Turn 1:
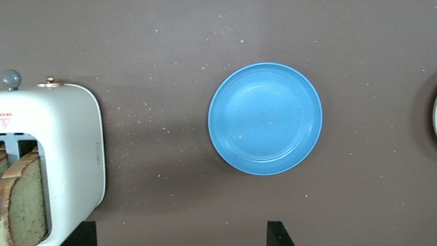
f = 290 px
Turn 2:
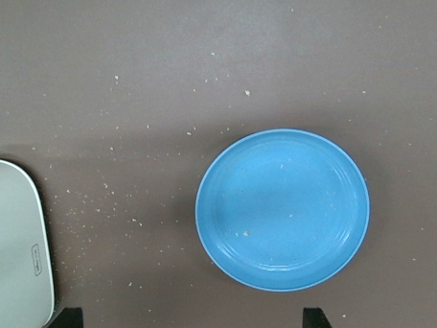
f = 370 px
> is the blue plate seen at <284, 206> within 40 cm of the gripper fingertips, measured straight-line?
Yes
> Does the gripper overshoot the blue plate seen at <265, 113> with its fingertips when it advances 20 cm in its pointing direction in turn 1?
No
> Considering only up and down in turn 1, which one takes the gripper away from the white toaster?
Down
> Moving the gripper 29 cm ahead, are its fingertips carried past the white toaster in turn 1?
Yes
